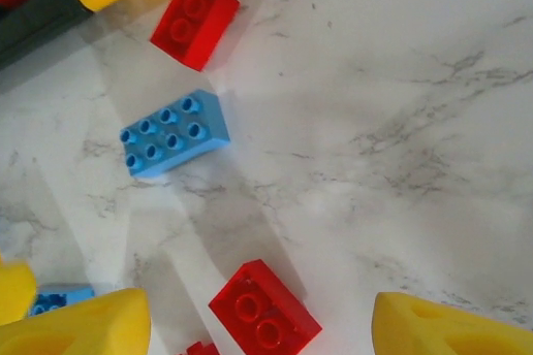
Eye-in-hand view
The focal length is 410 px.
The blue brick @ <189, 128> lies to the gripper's left.
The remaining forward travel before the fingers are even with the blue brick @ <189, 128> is 14.1 centimeters.
